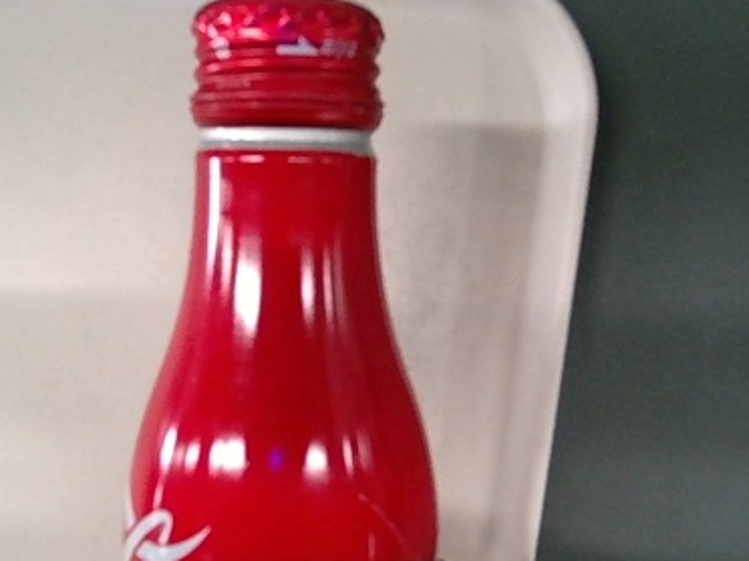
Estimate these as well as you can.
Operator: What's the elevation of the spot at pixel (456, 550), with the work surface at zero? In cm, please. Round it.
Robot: 0 cm
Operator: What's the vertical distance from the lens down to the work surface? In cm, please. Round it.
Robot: 19 cm
